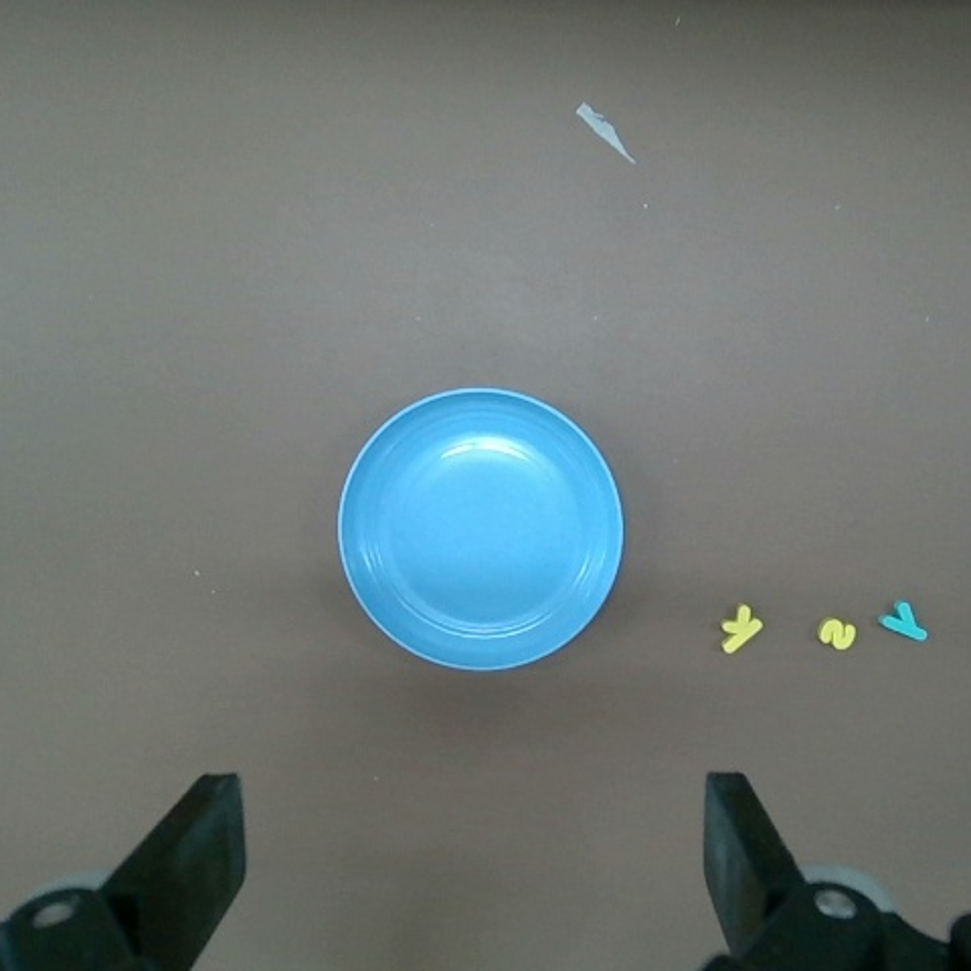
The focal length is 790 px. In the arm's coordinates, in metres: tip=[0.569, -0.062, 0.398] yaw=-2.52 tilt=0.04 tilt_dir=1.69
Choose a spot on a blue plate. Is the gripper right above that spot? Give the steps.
Blue plate: pixel (482, 514)
Spot straight below the gripper: (522, 514)
Error right in the image ≈ -0.028 m
Error up in the image ≈ 0.000 m
Image right, in the arm's axes = (cos(yaw), sin(yaw)) = (cos(-2.52), sin(-2.52)) = (-0.813, -0.582)
Image up, in the arm's axes = (-sin(yaw), cos(yaw)) = (0.582, -0.813)
Move = error right · image right + error up · image up = -0.028 · (-0.813, -0.582) + 0.000 · (0.582, -0.813) = (0.023, 0.016) m
Target = tip + move = (0.569, -0.062) + (0.023, 0.016) = (0.592, -0.046) m
Distance to move = √(0.023² + 0.016²) = 0.028 m
Lined up (within 0.02 m)? 0.028 ≥ 0.02, so no
